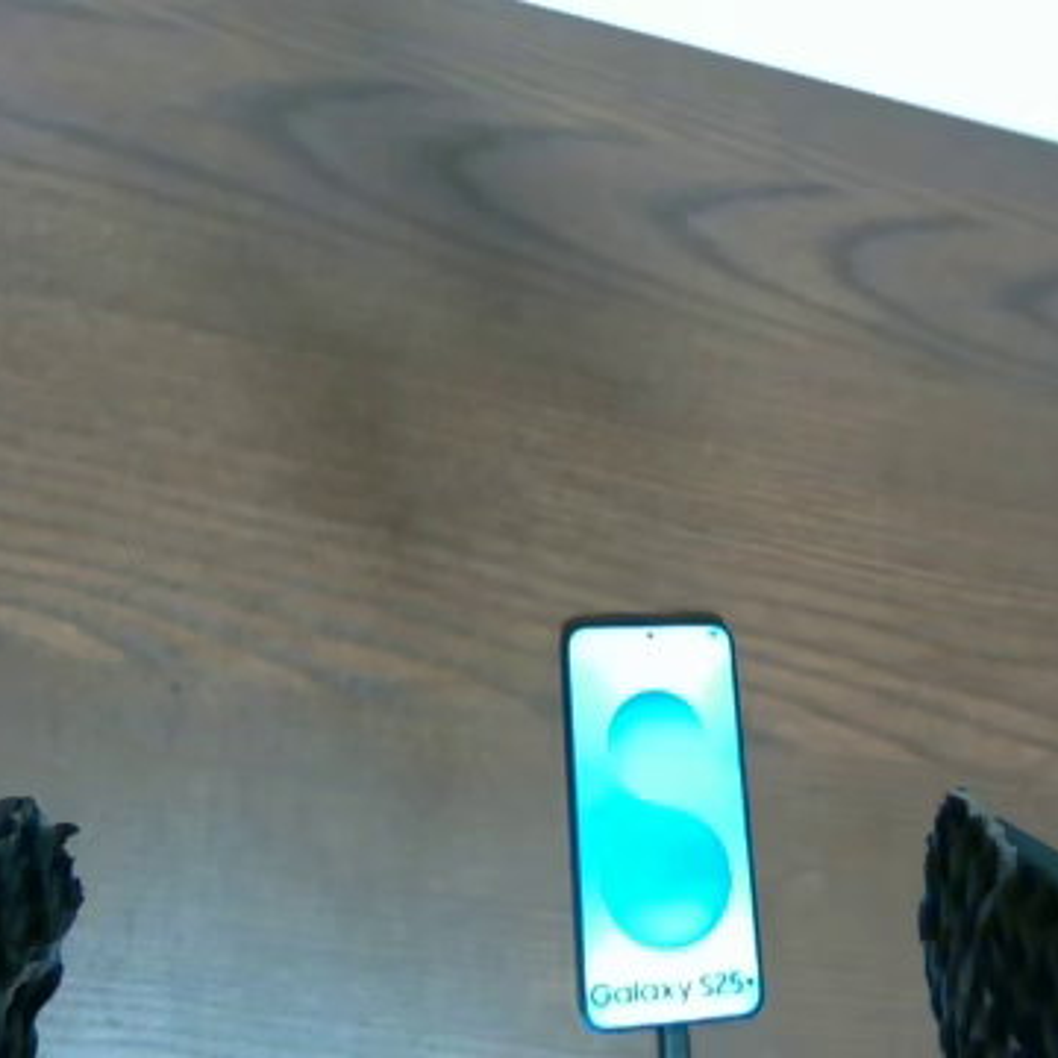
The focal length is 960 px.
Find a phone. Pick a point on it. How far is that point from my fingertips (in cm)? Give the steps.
Where the fingertips would meet: at (497, 867), depth ≈ 9.5 cm
Phone: at (665, 915), depth ≈ 37.9 cm
Forward = object depth - fingertip depth = 37.9 - 9.5 = 28.4 cm
Right of the fingertips ≈ 6.4 cm
Down from the fingertips ≈ 12.0 cm
Straight-line distance = √(forward² + right² + down²) = √(28.4² + 6.4² + 12.0²) = 31.5 cm
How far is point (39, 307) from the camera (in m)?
0.391
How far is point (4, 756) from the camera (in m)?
0.350
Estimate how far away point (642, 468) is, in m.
0.431
